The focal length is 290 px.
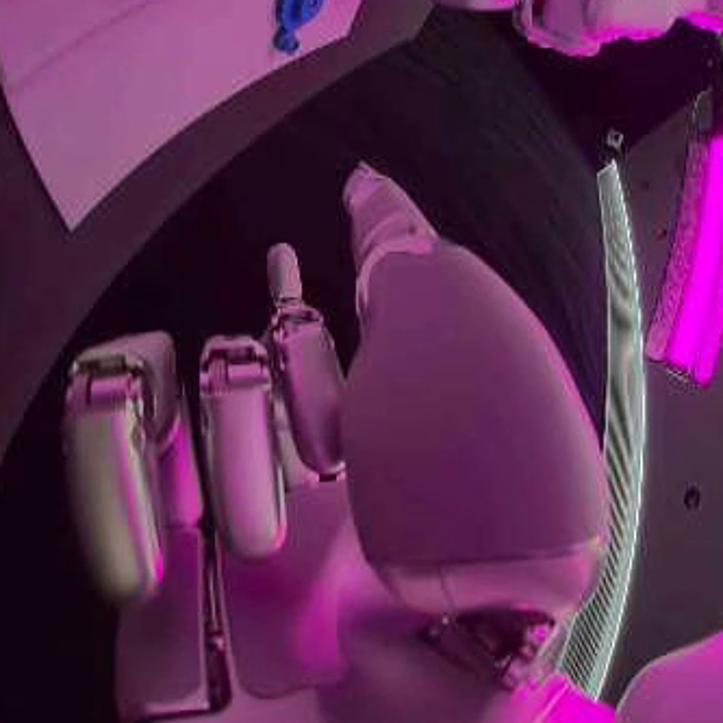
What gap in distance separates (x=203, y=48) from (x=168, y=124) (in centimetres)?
5.8

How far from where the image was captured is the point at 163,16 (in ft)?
0.32

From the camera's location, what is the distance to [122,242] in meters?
0.22

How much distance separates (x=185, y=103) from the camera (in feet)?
0.57

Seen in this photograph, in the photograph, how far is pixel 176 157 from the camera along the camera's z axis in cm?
22.4

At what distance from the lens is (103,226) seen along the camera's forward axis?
0.18 m

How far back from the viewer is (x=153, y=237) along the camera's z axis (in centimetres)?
26.7

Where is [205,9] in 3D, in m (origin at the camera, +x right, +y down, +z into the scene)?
(-0.109, -0.186, 0.121)

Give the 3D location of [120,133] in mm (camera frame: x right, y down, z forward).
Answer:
(-171, -120, 136)

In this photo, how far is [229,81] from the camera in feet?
0.66

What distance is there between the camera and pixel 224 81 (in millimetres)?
197

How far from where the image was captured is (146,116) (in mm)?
147

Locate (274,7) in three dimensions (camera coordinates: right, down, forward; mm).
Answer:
(-79, -244, 171)

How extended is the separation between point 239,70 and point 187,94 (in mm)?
62
